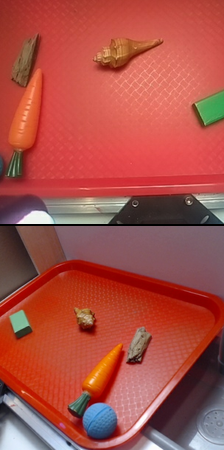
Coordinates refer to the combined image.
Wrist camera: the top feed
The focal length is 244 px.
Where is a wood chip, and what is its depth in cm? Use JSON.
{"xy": [26, 60], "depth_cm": 31.6}
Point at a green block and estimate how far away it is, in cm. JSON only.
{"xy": [222, 104], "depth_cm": 30.6}
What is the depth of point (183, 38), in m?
0.33
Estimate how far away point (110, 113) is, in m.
0.32
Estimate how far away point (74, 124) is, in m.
0.32
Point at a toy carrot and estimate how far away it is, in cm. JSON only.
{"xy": [26, 117], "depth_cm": 30.0}
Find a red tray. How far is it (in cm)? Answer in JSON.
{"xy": [133, 183], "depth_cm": 29.7}
